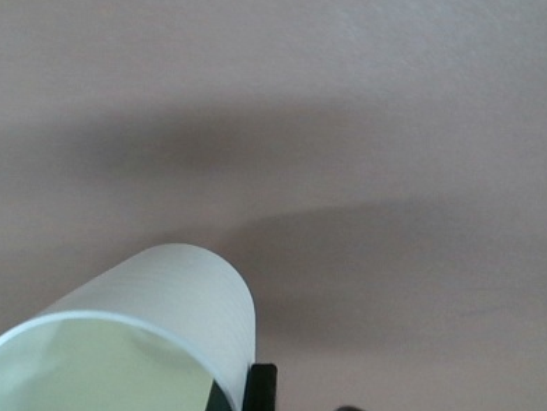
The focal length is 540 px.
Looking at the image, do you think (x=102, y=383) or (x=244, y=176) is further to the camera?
(x=244, y=176)

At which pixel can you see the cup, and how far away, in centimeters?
[110,347], 21.5 centimeters

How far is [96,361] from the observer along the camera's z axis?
20.6 cm

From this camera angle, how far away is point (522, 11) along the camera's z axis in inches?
8.32

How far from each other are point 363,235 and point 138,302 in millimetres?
117

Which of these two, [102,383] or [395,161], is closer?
[102,383]

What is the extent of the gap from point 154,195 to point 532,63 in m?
0.167

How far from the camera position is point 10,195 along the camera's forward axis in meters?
0.242

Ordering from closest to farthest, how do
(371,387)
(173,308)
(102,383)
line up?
(173,308)
(102,383)
(371,387)

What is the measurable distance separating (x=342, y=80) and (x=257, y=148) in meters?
0.046

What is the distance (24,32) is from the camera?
225mm

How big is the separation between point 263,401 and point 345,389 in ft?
0.416

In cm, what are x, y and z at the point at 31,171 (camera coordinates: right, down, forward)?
(-10.7, -1.5, 23.9)

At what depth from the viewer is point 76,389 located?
0.190 m

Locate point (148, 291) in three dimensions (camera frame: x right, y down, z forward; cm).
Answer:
(-3.6, 2.5, 15.8)

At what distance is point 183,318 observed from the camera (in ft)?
0.489

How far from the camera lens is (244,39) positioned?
22.1cm

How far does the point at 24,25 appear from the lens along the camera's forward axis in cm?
22.4
